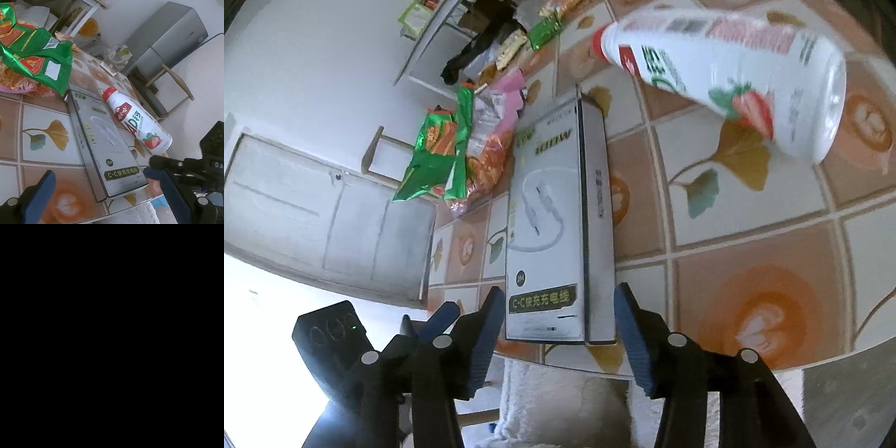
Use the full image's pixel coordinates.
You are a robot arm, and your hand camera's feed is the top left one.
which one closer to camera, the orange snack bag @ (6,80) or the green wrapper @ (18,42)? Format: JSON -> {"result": "orange snack bag"}
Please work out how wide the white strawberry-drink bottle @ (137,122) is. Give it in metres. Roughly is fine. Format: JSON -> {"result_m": 0.06}
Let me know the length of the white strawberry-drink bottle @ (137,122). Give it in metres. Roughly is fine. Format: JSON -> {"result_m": 0.20}
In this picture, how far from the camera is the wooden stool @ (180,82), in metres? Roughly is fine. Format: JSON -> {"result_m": 1.21}
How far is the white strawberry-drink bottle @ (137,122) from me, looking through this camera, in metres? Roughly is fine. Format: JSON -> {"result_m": 0.32}
